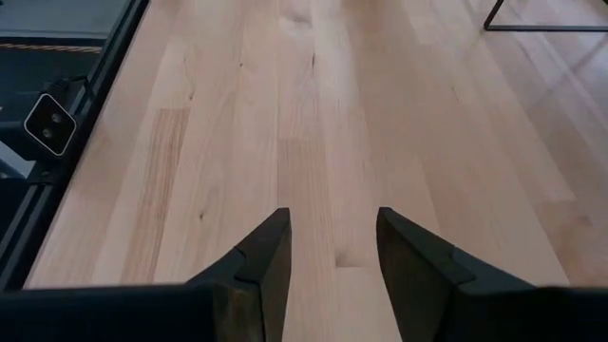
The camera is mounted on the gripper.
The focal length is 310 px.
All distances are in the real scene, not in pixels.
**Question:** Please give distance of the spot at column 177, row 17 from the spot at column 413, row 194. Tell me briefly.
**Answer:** Somewhere around 389 millimeters.

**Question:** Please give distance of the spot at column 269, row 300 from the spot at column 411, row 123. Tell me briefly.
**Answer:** Somewhere around 307 millimeters.

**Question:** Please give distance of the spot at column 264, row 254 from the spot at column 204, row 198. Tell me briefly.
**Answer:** Somewhere around 219 millimeters.

